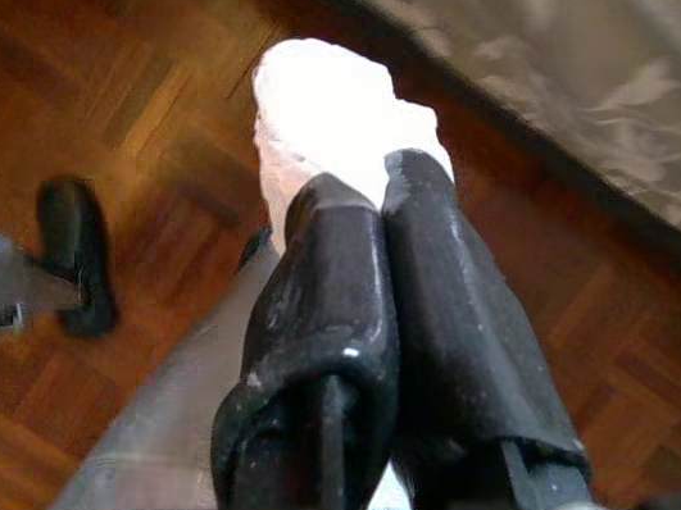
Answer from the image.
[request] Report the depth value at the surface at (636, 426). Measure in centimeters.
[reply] About 72.5 centimeters.
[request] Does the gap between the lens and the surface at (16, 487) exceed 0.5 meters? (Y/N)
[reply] Y.
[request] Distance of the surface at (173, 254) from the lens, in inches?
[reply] About 26.6 inches.
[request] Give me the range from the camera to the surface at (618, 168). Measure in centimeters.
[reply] About 42.0 centimeters.
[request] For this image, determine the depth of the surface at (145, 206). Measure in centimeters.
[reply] About 66.5 centimeters.
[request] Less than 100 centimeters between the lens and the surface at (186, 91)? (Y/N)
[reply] Y.
